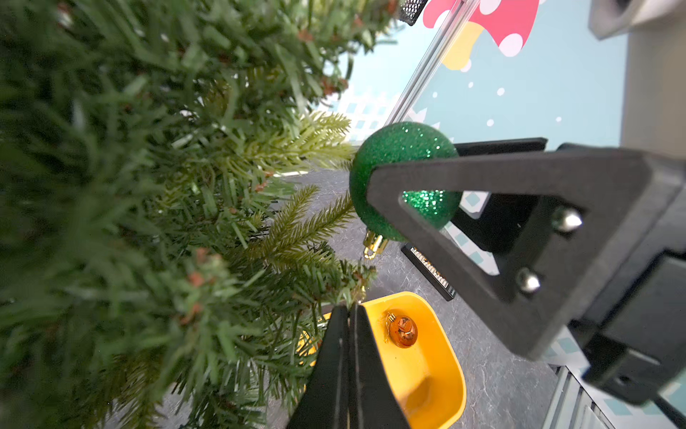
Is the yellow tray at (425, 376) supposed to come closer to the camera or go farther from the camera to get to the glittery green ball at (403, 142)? closer
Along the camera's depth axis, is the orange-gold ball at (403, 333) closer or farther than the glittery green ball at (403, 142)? farther
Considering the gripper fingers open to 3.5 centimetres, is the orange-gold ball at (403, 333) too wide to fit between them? yes
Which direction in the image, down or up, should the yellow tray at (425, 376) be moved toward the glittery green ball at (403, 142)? up
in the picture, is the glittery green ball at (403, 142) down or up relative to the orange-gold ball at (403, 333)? up
